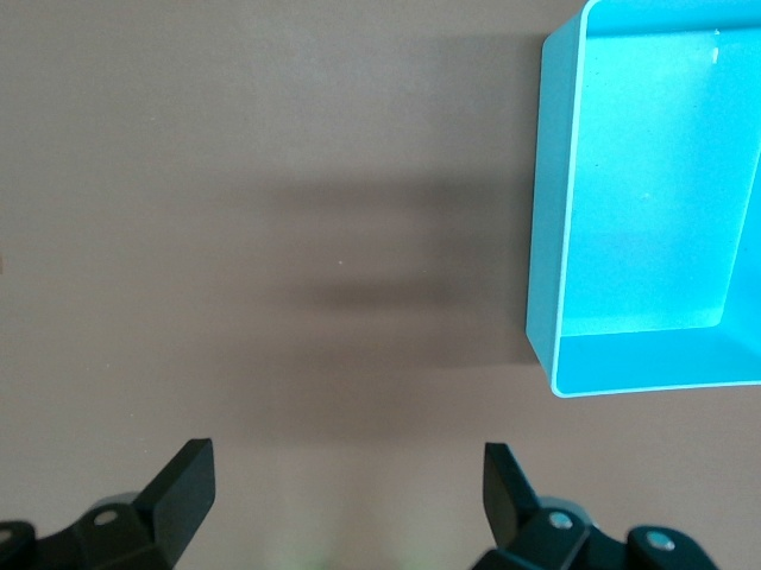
To point the jaws dead-on at the blue box at (646, 279), how much should they move horizontally and vertically in the tool frame? [centimeters] Round it.
29 to the right; 3 up
How much reach is still needed along the approach axis to get level with the blue box at (646, 279)? [centimeters] Round it. Just the number.
33
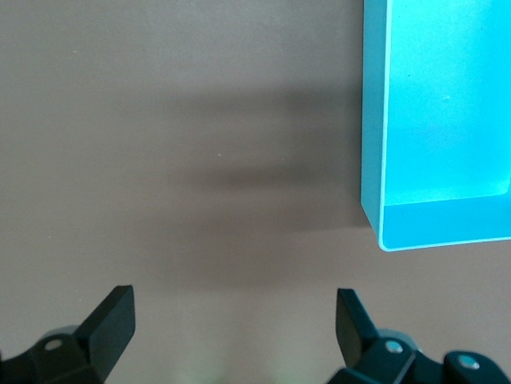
To point the jaws dead-on at the blue box at (453, 105), how much should they move horizontally and vertically in the tool frame? [centimeters] Round it.
27 to the right; 11 up
How much reach is still needed along the approach axis to get level with the blue box at (453, 105)? [centimeters] Round it. Just the number.
31
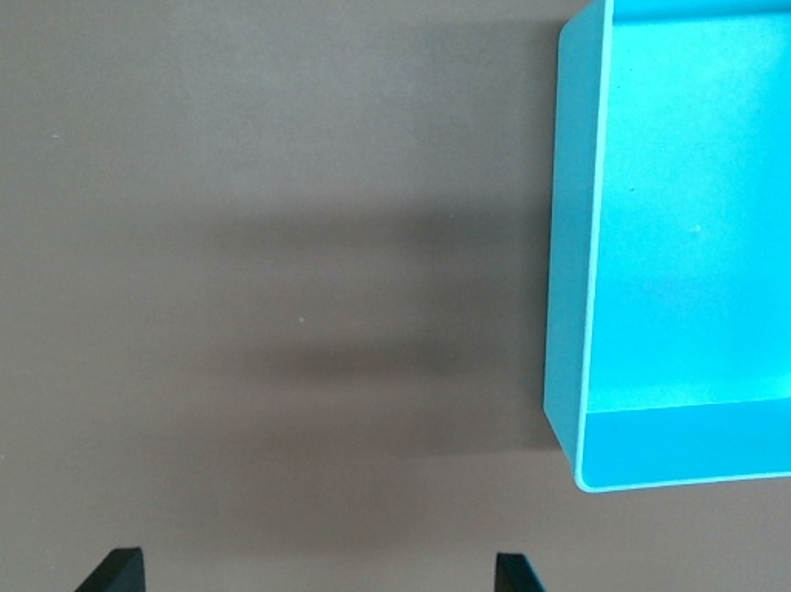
To point the jaws dead-on at the blue box at (702, 339), how much should they move horizontally and vertically in the tool frame? [centimeters] Round it.
29 to the right; 3 up
How much reach is still needed along the approach axis to get level with the blue box at (702, 339)? [centimeters] Round it. Just the number.
33
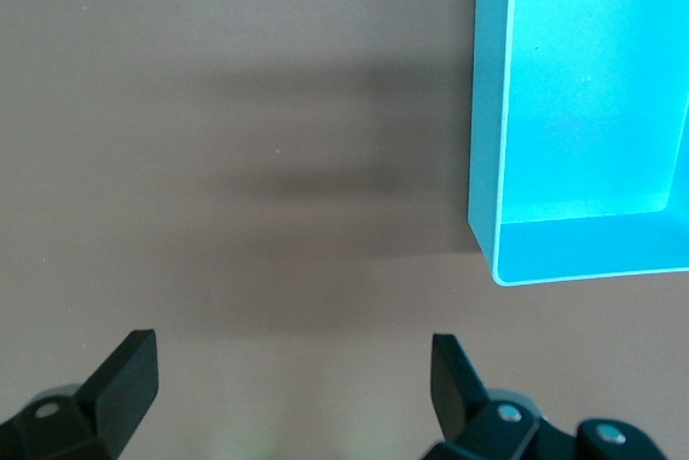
To point the jaws dead-on at the blue box at (590, 185), how much should they move horizontally and vertically in the tool frame? [centimeters] Round it.
29 to the right; 1 up
How much reach is still needed along the approach axis to get level with the blue box at (590, 185)? [centimeters] Round it. Just the number.
33
